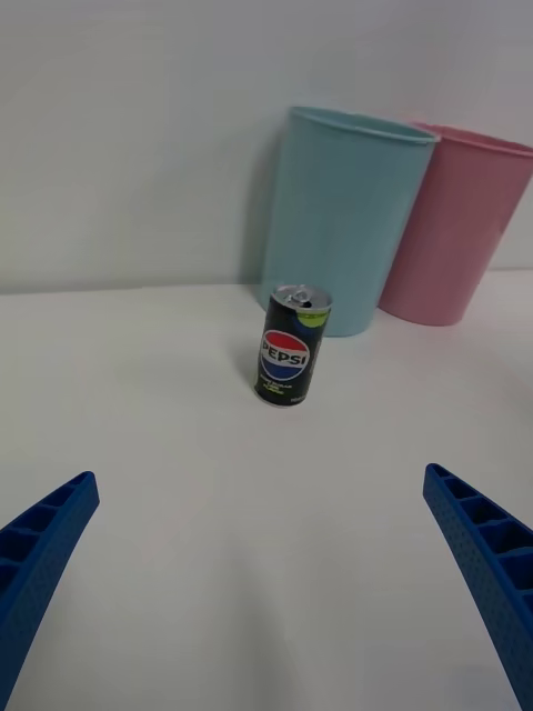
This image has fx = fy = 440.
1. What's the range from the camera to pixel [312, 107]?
roughly 0.498 meters
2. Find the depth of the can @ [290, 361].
roughly 0.367 meters
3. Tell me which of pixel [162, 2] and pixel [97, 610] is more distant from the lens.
pixel [162, 2]
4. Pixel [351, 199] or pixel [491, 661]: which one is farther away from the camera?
pixel [351, 199]
